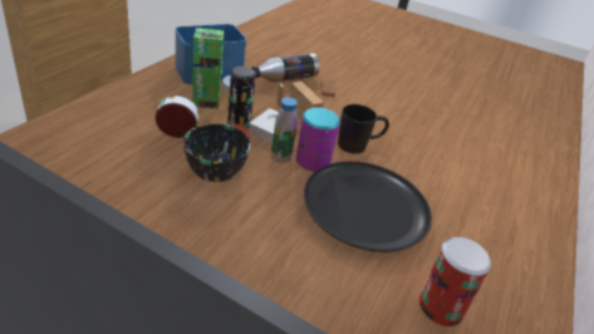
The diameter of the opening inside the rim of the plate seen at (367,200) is 0.226 m.
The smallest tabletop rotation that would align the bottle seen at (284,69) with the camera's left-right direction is 29 deg.
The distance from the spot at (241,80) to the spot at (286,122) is 0.138 m.
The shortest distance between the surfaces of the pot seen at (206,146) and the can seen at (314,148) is 0.101 m.
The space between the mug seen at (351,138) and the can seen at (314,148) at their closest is 0.040 m.
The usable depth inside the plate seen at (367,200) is 0.014 m.
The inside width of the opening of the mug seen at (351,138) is 0.072 m.
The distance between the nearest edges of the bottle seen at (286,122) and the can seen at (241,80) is 0.091 m.
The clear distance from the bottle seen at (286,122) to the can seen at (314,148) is 0.008 m.
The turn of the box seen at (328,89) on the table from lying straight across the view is 90 deg.
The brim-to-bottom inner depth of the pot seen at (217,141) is 0.059 m.
